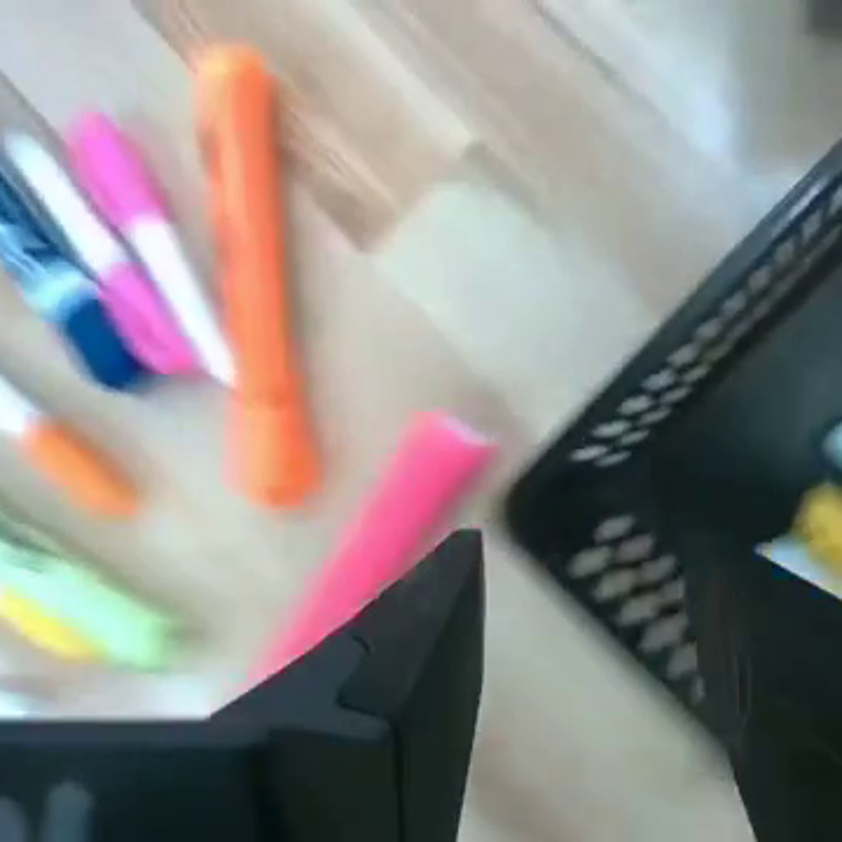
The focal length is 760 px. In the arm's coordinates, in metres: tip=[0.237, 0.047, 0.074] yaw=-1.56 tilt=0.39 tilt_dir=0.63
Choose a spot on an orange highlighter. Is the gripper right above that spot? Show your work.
Orange highlighter: pixel (237, 90)
Spot straight below the gripper: (627, 491)
Offset right in the image ~ -0.104 m
Offset up in the image ~ 0.102 m
Image right, in the arm's axes = (cos(yaw), sin(yaw)) = (cos(-1.56), sin(-1.56)) = (0.011, -1.000)
Image up, in the arm's axes = (-sin(yaw), cos(yaw)) = (1.000, 0.011)
Move = offset right * image right + offset up * image up = -0.104 * (0.011, -1.000) + 0.102 * (1.000, 0.011) = (0.101, 0.105) m
New position = tip + move = (0.237, 0.047) + (0.101, 0.105) = (0.338, 0.152) m
Distance to move = sqrt(0.101**2 + 0.105**2) = 0.146 m
Lined up (within 0.02 m)? 0.146 >= 0.02, so no
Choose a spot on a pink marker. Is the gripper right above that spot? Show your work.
Pink marker: pixel (118, 183)
Spot straight below the gripper: (627, 491)
Offset right in the image ~ -0.143 m
Offset up in the image ~ 0.081 m
Image right, in the arm's axes = (cos(yaw), sin(yaw)) = (cos(-1.56), sin(-1.56)) = (0.011, -1.000)
Image up, in the arm's axes = (-sin(yaw), cos(yaw)) = (1.000, 0.011)
Move = offset right * image right + offset up * image up = -0.143 * (0.011, -1.000) + 0.081 * (1.000, 0.011) = (0.079, 0.144) m
New position = tip + move = (0.237, 0.047) + (0.079, 0.144) = (0.316, 0.191) m
Distance to move = sqrt(0.079**2 + 0.144**2) = 0.164 m
Lined up (within 0.02 m)? 0.164 >= 0.02, so no
